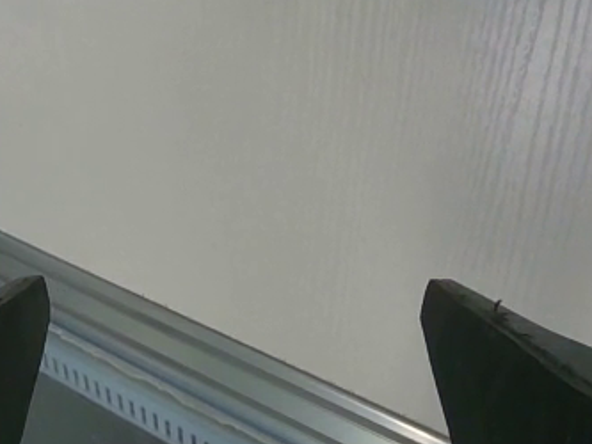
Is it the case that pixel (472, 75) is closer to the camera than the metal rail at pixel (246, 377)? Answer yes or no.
yes
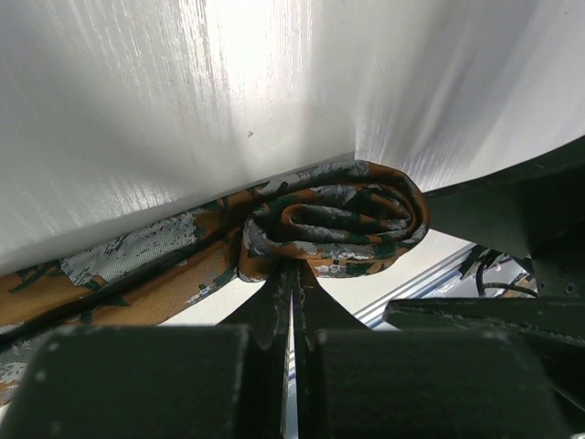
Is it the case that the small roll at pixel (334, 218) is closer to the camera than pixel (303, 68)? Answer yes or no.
no
